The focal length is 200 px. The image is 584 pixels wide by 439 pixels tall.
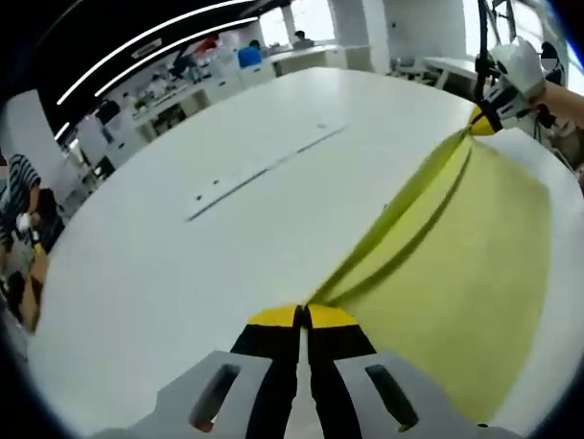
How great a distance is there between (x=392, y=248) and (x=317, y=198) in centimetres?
9.5

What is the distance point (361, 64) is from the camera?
8.872ft

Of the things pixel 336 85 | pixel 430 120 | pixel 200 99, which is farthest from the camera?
pixel 200 99

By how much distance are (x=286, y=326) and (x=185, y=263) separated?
16.1 centimetres

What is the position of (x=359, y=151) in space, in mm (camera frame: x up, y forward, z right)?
(93, 257, 91)

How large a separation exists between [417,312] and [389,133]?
266 mm

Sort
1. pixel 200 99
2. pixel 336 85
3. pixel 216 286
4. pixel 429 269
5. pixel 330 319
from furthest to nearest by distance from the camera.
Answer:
pixel 200 99 > pixel 336 85 > pixel 216 286 > pixel 429 269 > pixel 330 319

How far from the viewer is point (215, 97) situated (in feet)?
5.514

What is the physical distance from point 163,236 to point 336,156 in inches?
10.20

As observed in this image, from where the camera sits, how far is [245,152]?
1.049 ft

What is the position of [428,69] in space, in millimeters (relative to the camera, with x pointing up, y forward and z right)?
(1602, 1347, 1422)

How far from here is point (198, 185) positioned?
29.0 centimetres

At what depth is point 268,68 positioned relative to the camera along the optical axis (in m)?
1.753

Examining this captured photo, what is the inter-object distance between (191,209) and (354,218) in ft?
0.688

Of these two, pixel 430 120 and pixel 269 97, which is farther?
pixel 269 97

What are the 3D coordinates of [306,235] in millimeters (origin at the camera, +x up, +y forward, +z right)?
(-15, 190, 13)

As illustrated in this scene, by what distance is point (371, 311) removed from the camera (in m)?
0.130

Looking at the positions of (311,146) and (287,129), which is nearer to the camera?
(311,146)

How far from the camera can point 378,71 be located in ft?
8.871

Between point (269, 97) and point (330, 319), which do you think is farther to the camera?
point (269, 97)

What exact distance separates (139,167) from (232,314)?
1.822 feet

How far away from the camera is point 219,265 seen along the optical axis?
0.619ft

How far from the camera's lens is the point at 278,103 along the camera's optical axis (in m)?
0.462
